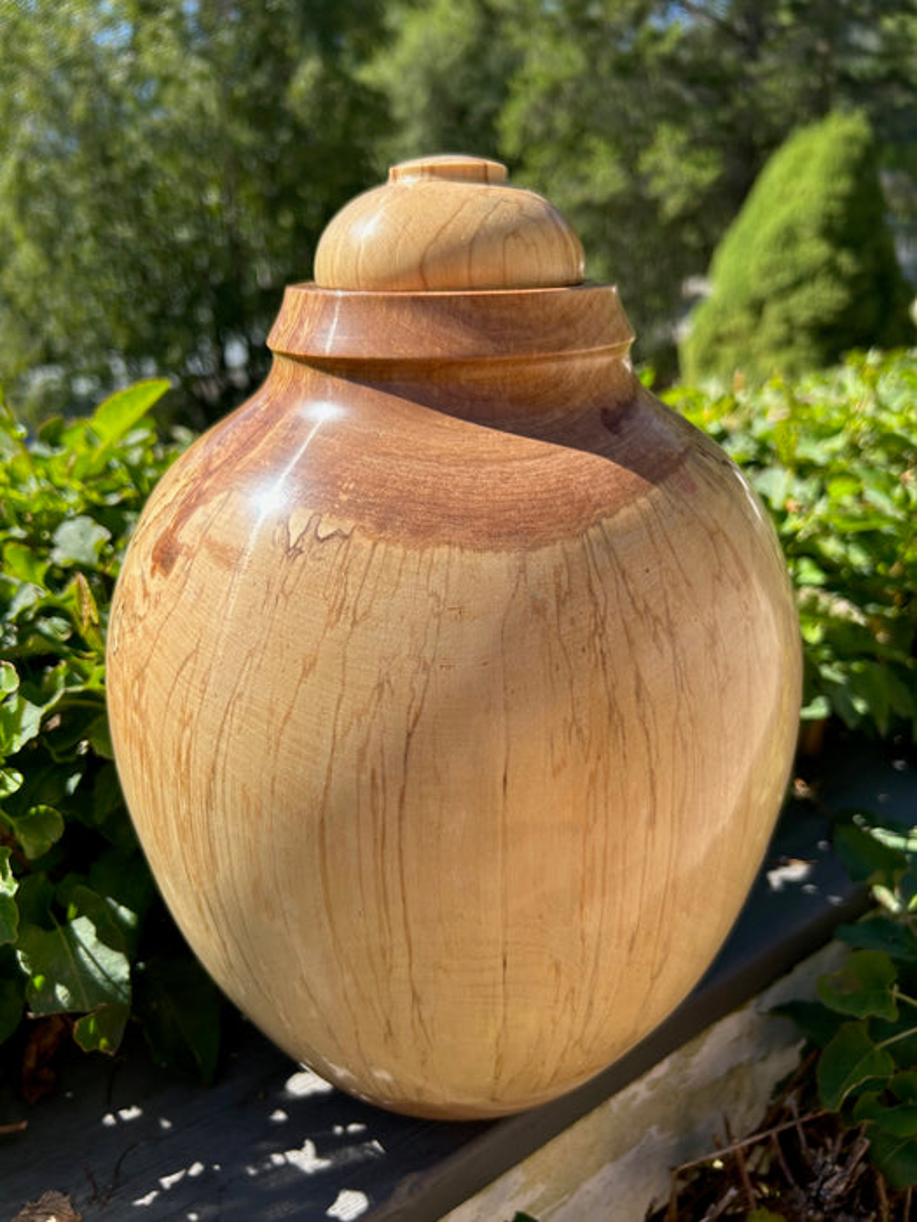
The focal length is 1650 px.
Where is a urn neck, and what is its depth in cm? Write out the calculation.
Position in the image: (470, 348)
Edges: (275, 330), (631, 369)
Apparent span = √((631 − 275)² + (369 − 330)²) = 358 px
Physical span ≈ 10.5 cm
Distance from the camera = focal length × physical span / apparent span = 1650 × 10.5 / 358 = 48.4 cm
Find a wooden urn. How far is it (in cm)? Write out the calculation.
Position in the image: (451, 667)
Edges: (444, 157), (458, 1114)
Apparent span = √((458 − 444)² + (1114 − 157)²) = 957 px
Physical span ≈ 27.5 cm
Distance from the camera = focal length × physical span / apparent span = 1650 × 27.5 / 957 = 47.4 cm
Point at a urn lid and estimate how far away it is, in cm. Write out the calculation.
Position in the image: (448, 234)
Edges: (322, 238), (573, 234)
Apparent span = √((573 − 322)² + (238 − 234)²) = 251 px
Physical span ≈ 7.4 cm
Distance from the camera = focal length × physical span / apparent span = 1650 × 7.4 / 251 = 48.6 cm
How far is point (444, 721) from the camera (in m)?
0.446
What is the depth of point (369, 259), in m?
0.481
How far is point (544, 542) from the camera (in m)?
0.457
